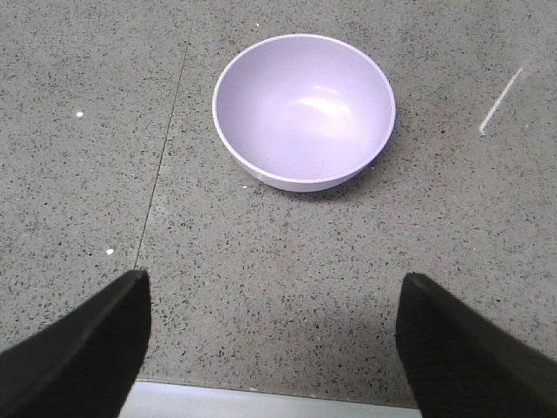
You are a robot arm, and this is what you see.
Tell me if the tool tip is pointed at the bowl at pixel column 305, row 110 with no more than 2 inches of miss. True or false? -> true
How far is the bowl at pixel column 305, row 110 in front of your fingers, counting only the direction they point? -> 10.4 inches
